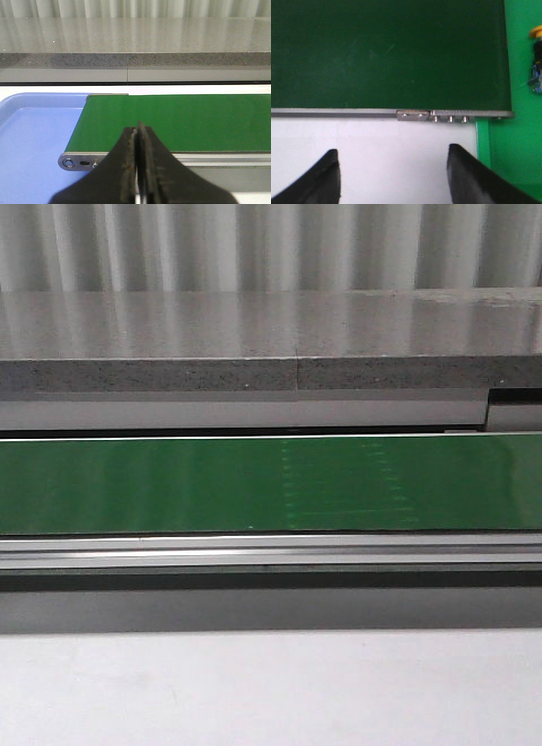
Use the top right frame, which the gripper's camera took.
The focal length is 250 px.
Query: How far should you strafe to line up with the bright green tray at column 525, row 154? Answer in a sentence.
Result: Seen from the wrist camera, the bright green tray at column 525, row 154 is offset from the fingertips by 14 centimetres right.
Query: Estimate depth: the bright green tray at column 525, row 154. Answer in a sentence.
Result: The depth of the bright green tray at column 525, row 154 is 27 centimetres.
